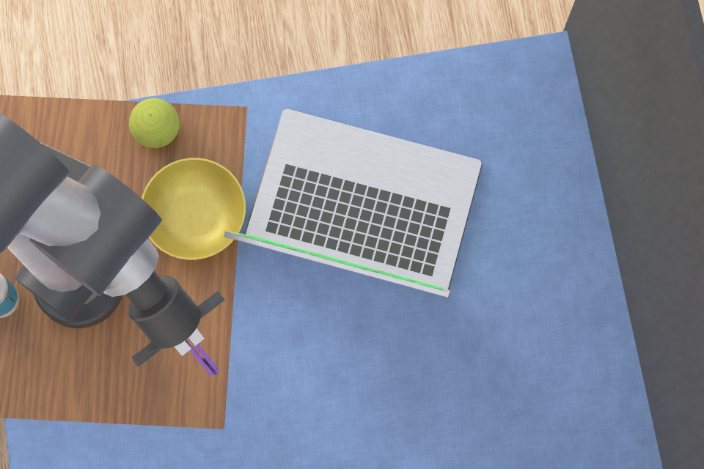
[INFO] the bowl at (x=195, y=207) vs the surface at (x=136, y=204) depth delta: 0.60 m.
[INFO] the surface at (x=174, y=220) vs the surface at (x=131, y=199) depth delta: 0.60 m.
[INFO] the laptop at (x=363, y=201) depth estimate: 2.16 m.
[INFO] the surface at (x=467, y=201) z-depth: 2.16 m.
[INFO] the surface at (x=9, y=306) depth estimate: 2.10 m.
[INFO] distance the laptop at (x=363, y=201) to the bowl at (x=195, y=207): 0.26 m.
[INFO] depth to the surface at (x=472, y=274): 2.15 m.
[INFO] lens-to-surface at (x=348, y=187) distance: 2.17 m.
